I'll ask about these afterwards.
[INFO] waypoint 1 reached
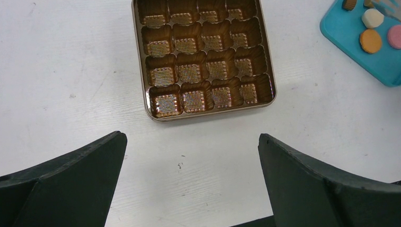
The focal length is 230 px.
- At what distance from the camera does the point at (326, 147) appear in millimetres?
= 386
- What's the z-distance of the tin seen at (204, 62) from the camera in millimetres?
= 347
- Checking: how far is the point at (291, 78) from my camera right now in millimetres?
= 387
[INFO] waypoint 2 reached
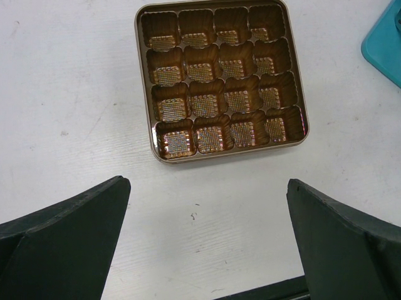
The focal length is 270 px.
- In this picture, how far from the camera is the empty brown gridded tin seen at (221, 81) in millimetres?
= 341
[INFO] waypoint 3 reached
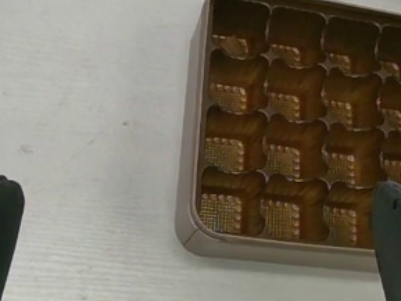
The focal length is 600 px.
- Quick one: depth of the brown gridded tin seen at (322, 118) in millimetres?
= 442
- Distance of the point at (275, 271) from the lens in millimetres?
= 420
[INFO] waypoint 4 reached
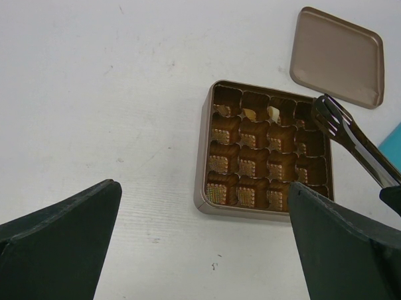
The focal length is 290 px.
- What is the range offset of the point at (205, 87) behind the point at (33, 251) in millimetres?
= 387
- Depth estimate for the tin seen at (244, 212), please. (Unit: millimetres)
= 368
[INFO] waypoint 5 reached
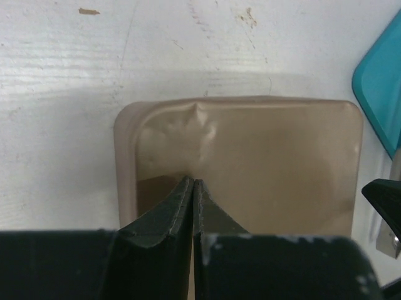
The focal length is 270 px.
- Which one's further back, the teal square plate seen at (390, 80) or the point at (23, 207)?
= teal square plate seen at (390, 80)
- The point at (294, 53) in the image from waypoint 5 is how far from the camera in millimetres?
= 252
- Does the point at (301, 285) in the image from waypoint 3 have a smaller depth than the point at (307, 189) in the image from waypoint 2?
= No
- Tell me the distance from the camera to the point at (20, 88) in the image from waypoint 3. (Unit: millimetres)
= 430
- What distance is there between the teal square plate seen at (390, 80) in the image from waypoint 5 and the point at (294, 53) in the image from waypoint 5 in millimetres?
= 146
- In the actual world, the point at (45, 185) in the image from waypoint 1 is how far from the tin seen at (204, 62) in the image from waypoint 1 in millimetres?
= 298
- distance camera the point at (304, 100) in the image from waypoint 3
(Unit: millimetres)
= 455
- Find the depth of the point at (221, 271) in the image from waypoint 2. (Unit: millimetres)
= 343
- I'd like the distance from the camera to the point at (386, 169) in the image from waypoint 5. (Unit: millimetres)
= 343
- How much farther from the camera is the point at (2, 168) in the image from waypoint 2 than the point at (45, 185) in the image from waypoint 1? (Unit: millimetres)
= 264
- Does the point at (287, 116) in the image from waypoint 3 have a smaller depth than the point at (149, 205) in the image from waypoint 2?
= No
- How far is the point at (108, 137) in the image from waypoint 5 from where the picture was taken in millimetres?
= 197
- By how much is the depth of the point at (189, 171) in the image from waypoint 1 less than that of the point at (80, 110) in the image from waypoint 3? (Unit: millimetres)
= 83
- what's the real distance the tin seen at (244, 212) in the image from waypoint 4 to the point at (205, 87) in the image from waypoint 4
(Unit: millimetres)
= 214
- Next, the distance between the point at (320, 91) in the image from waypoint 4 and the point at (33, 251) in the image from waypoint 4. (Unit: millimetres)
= 517
